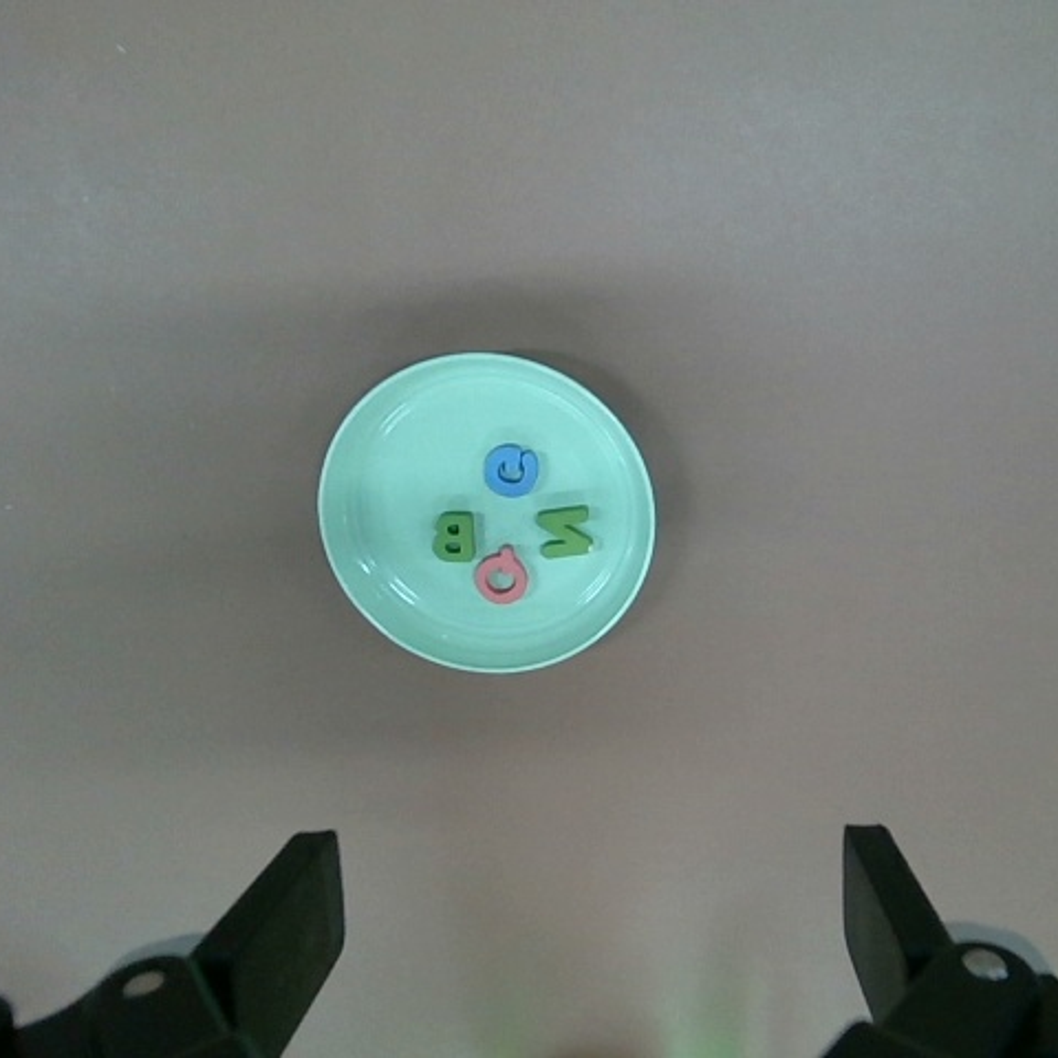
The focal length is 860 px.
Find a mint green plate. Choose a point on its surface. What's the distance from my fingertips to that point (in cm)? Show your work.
Where the fingertips would meet: at (592, 843), depth ~ 16.4 cm
Mint green plate: at (483, 490), depth ~ 52.1 cm
Ahead = object depth - fingertip depth = 52.1 - 16.4 = 35.7 cm
Right of the fingertips ~ -9.0 cm
Down from the fingertips ~ -8.5 cm
Distance = sqrt(ahead**2 + right**2 + down**2) = sqrt(35.7**2 + (-9.0)**2 + (-8.5)**2) = 37.8 cm
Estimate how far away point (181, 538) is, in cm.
53.7
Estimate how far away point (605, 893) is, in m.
0.62
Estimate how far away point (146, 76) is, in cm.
45.2
